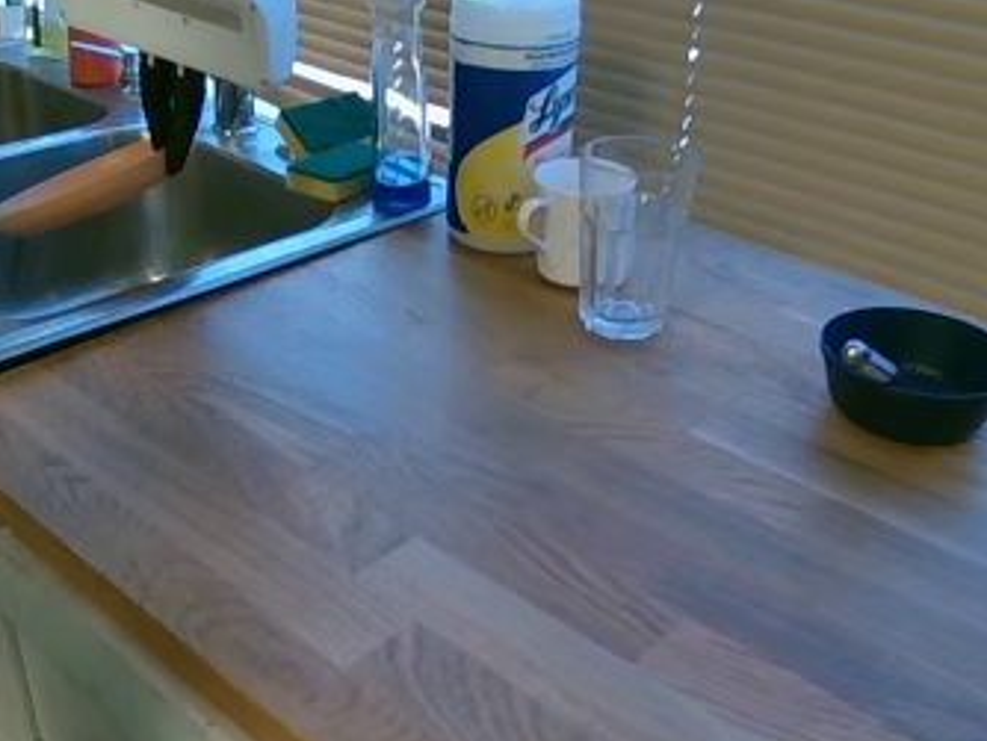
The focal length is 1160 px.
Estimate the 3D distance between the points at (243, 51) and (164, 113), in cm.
10.5
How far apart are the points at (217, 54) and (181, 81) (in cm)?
4.9
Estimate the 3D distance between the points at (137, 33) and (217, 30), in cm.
7.5
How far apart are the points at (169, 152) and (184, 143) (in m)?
0.01
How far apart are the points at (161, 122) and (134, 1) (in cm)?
9.4
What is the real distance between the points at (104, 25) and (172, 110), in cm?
8.0
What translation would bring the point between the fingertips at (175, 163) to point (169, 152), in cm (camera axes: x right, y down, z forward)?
-0.1, -0.6, -1.7
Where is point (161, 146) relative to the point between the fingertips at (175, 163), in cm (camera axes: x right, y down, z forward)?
-0.8, -1.1, -1.6
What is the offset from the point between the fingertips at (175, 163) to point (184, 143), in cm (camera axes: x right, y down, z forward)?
1.1, -1.3, -1.7
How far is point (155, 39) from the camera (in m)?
0.88
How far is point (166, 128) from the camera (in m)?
0.92
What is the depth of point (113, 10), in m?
0.88
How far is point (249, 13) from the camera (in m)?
0.83
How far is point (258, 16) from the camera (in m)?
0.82
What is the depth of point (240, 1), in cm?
82.7
